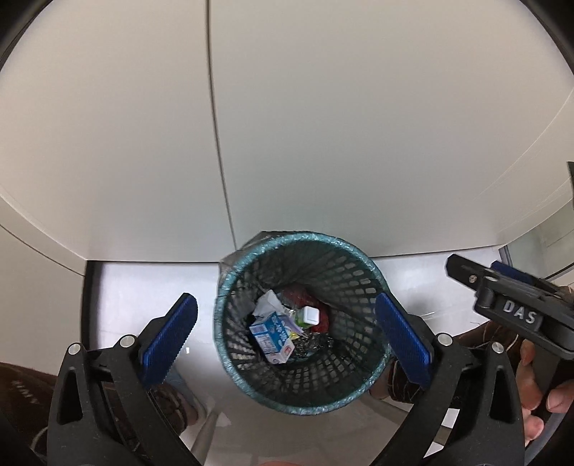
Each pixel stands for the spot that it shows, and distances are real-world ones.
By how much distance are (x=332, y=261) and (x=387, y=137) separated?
244 mm

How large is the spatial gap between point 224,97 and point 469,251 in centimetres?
94.3

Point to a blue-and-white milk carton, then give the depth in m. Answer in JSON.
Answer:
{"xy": [273, 337], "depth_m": 0.420}

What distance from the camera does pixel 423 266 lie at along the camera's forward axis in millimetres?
619

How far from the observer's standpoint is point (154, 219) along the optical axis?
0.26 m

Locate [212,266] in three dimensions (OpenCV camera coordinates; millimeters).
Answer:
(-181, 77, 532)

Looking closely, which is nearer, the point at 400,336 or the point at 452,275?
the point at 400,336

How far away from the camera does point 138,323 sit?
44.9 cm

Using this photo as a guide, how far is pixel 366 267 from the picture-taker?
32.9cm

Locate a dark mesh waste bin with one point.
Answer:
(344,358)

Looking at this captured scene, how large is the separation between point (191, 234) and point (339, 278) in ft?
0.88

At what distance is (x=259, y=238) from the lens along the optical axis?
1.054 ft

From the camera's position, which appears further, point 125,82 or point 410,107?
point 410,107

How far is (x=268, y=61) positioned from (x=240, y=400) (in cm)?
60.4

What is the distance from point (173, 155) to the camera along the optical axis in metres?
0.17

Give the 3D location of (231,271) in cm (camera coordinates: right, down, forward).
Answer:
(-7.2, 4.8, 29.1)

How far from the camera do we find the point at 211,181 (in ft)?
0.68

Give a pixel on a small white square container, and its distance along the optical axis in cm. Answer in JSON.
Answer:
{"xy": [310, 315], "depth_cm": 45.4}

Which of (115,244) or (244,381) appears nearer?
(244,381)

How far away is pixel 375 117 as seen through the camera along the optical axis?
14.5 centimetres
